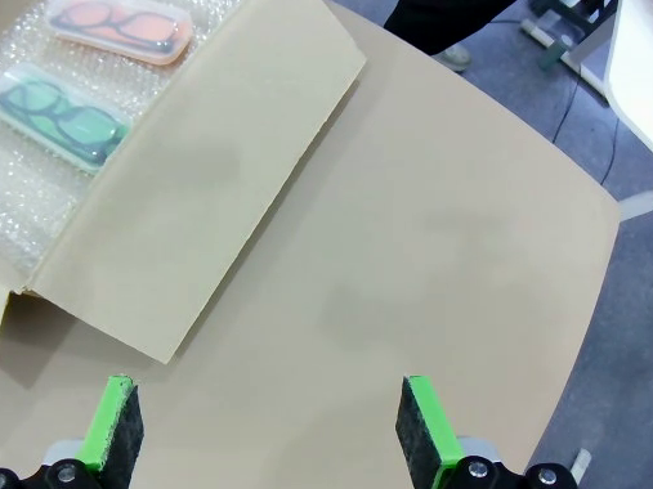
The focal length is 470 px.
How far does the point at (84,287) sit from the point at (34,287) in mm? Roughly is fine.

The segment joining the point at (34,287) and the point at (84,287) has a length of 37 millimeters.

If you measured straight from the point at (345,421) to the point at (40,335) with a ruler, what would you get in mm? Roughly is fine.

A straight line from the point at (345,421) to the point at (40,335) would be 281 millimeters long.

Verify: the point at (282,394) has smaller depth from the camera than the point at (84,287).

nope

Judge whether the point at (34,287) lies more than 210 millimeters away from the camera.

yep

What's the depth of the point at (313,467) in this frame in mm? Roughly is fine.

The camera sees the point at (313,467) at a depth of 372 millimeters.

